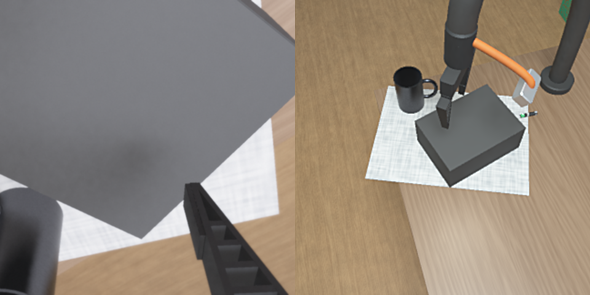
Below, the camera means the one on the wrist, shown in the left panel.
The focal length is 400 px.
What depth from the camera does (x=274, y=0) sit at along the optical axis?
0.27 meters

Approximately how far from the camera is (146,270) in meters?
1.53

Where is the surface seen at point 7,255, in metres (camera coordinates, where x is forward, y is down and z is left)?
(0.283, 0.078, 0.102)

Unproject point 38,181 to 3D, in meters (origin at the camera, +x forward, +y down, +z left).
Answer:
(0.228, 0.020, 0.063)

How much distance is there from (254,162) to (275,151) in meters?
0.94

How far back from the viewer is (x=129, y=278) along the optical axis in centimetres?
155.8

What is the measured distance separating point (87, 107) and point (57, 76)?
22 mm

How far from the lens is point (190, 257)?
59.45 inches

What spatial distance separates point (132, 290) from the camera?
1.61m

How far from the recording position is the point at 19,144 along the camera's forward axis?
21.1 centimetres

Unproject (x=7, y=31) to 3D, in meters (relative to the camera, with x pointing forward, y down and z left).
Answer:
(0.175, -0.052, 0.063)

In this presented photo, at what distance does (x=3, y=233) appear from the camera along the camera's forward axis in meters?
0.30

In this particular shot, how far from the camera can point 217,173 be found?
35.2cm

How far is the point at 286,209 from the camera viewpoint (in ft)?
4.58
